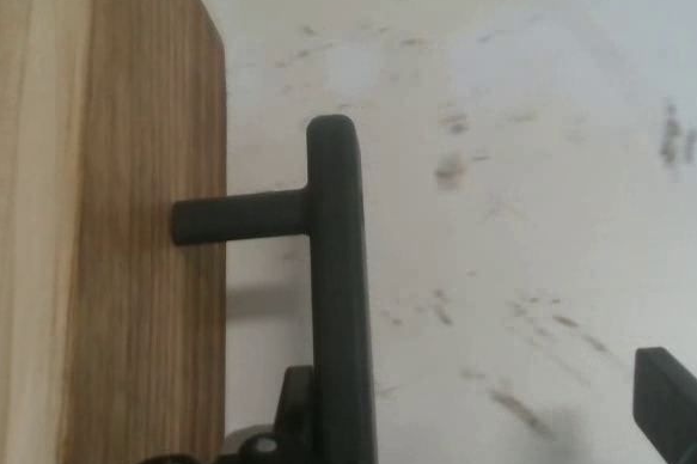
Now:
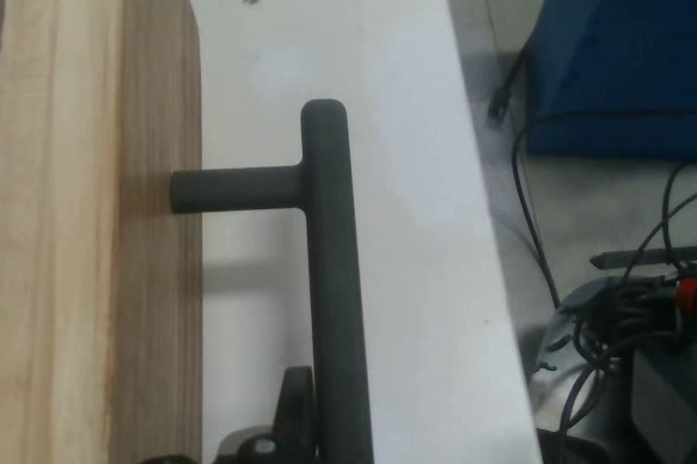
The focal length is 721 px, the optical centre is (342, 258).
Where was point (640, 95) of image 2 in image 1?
out of view
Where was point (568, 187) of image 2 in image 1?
out of view
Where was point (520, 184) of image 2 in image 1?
out of view
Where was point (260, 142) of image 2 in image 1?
out of view
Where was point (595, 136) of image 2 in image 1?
out of view
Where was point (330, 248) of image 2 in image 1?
moved
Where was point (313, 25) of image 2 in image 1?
out of view
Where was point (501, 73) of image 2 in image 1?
out of view
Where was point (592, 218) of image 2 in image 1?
out of view
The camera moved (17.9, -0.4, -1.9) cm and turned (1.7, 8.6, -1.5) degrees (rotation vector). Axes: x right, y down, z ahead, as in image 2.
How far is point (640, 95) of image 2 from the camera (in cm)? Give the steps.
In image 1: out of view, so can't triangulate
Estimated depth ≈ 90.4 cm
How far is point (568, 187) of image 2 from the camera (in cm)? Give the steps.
In image 1: out of view, so can't triangulate
Estimated depth ≈ 100.7 cm
